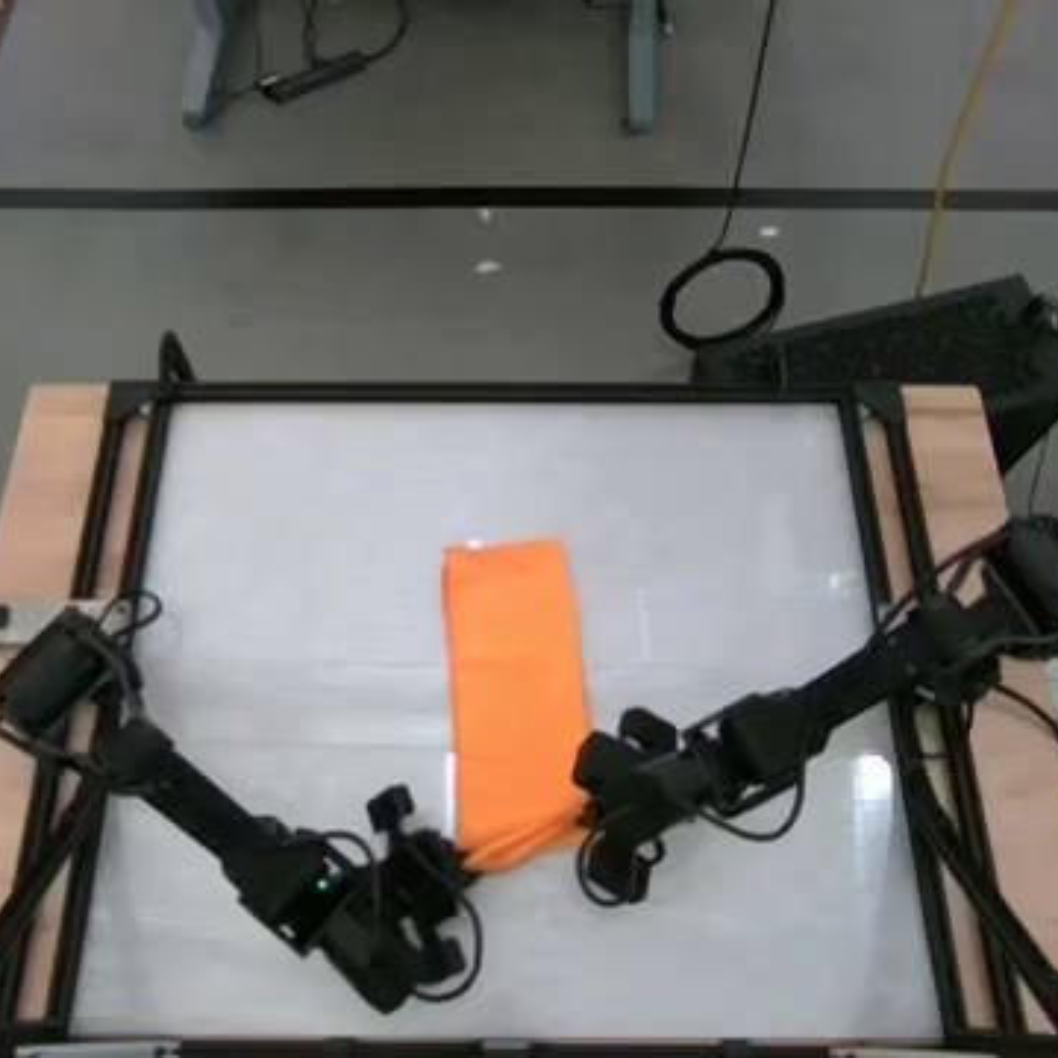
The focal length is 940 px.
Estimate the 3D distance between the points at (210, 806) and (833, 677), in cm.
48.7
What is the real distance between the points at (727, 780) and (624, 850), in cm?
13.5
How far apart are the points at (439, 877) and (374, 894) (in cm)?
6.1
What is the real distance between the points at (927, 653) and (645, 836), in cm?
26.2
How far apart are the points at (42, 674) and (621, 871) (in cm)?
51.2
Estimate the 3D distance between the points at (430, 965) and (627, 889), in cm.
19.1
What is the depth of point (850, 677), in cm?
71.5
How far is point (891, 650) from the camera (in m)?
0.69
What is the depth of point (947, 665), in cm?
66.6
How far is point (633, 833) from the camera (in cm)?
77.1
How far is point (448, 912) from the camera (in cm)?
87.6
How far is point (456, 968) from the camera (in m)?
0.84
